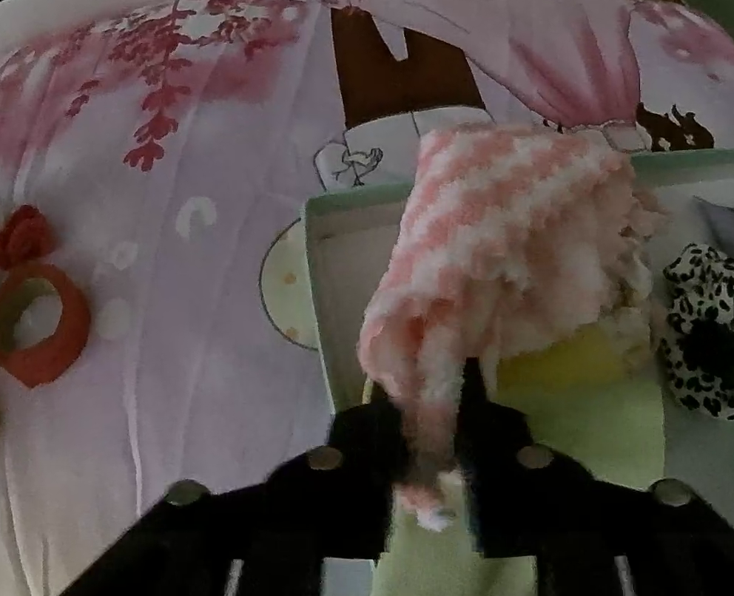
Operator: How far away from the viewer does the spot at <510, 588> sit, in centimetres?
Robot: Somewhere near 12.2 centimetres.
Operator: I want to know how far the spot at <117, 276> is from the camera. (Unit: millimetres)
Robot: About 184 millimetres from the camera.
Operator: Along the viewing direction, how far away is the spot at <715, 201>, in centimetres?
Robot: Maybe 20.7 centimetres.
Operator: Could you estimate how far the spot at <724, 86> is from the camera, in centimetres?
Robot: I'd estimate 26.3 centimetres.
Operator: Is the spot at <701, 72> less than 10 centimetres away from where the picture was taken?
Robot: No.
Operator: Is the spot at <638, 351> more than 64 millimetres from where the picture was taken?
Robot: Yes.
